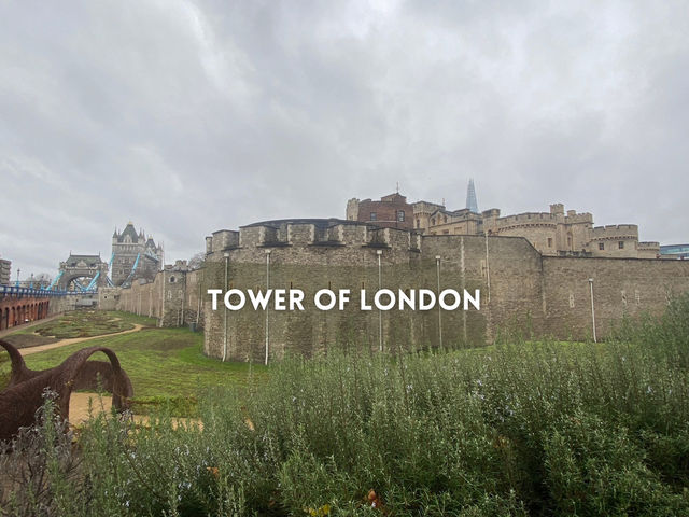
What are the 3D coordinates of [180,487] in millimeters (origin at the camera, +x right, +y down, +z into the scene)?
(-1265, 1762, 3004)

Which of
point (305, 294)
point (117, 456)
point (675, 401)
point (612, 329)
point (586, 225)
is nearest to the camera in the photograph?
point (117, 456)

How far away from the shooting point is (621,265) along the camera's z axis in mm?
24250

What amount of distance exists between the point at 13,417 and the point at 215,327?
46.9 feet

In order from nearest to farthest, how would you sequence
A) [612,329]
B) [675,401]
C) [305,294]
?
[675,401]
[612,329]
[305,294]

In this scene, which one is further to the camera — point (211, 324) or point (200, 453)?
point (211, 324)

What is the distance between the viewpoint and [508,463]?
2643mm

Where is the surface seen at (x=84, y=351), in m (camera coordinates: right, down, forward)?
(-3.90, 1.40, 5.84)

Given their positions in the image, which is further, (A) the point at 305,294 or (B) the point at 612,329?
(A) the point at 305,294

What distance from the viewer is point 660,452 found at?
2.84 m

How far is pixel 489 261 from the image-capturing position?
73.6ft

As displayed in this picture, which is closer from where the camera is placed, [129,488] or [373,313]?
[129,488]

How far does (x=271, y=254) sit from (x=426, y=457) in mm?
16272

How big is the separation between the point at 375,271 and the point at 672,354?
524 inches

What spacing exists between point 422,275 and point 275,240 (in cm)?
838

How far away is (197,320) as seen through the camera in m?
36.2

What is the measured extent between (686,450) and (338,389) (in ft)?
9.67

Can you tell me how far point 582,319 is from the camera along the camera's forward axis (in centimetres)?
2373

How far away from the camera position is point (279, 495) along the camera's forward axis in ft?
10.1

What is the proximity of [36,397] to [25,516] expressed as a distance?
13.0 ft

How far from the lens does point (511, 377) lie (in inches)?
155

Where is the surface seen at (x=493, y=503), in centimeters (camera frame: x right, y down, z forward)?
(94, 154, 245)

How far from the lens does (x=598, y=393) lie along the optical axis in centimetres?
365
